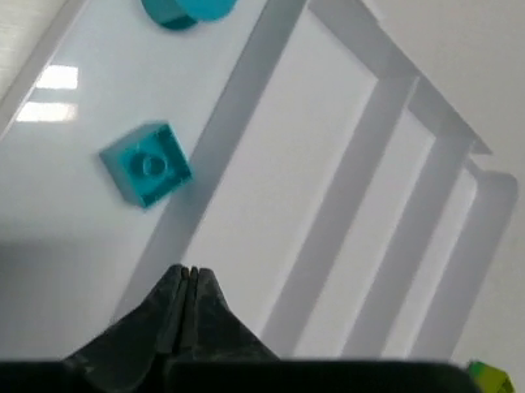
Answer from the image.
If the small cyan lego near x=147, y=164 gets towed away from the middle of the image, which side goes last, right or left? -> right
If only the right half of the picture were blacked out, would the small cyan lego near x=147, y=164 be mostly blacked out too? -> no
